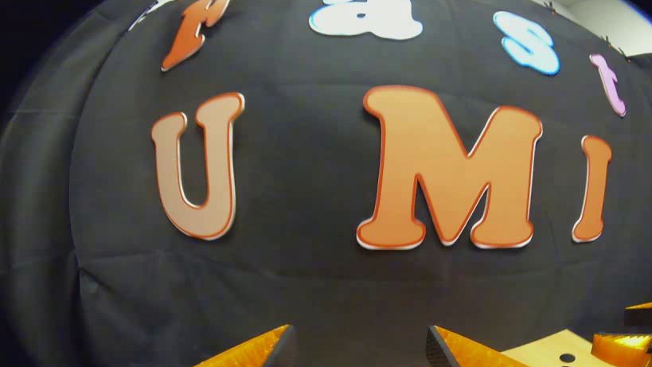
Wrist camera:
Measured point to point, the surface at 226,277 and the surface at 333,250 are 23.4 cm apart.
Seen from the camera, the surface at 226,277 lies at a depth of 45.7 cm.
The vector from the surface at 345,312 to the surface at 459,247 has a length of 26.3 cm.
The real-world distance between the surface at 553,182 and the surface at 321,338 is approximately 61.9 cm.
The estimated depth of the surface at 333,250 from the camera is 42.9 cm.
